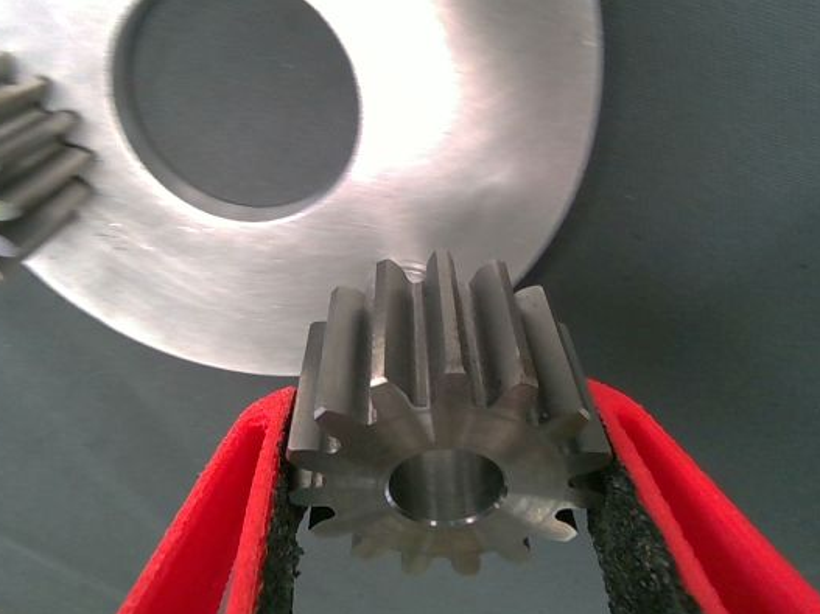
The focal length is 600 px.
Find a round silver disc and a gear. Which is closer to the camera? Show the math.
Round silver disc: pixel (458, 5), depth ≈ 10.1 cm
Gear: pixel (447, 434), depth ≈ 7.5 cm
Compare the depths: 7.5 < 10.1
Answer: gear
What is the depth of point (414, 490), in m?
0.086
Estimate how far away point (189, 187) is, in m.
0.129
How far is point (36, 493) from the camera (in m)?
0.192
